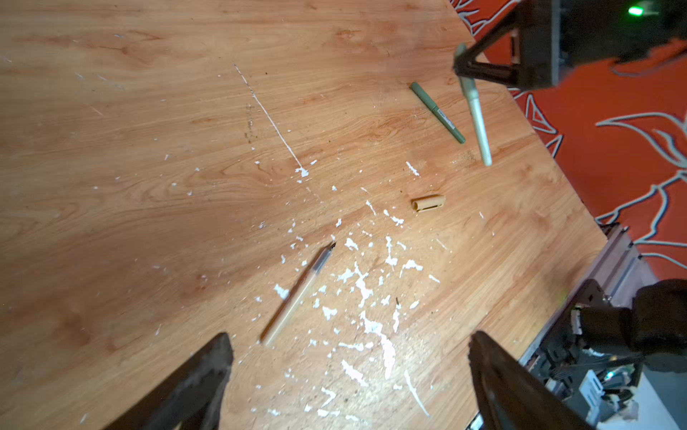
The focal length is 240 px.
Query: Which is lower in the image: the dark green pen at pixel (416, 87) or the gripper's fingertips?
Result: the gripper's fingertips
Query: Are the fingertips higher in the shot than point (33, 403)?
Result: yes
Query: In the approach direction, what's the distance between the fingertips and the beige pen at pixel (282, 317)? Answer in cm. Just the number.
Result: 11.3
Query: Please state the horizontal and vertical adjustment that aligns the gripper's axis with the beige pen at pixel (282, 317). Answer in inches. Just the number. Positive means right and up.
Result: [-2.6, -4.6]
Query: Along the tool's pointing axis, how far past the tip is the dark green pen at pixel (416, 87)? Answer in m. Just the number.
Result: 0.422
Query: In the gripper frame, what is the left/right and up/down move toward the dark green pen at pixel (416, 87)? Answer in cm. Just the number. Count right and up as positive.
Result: [+12.8, +7.2]
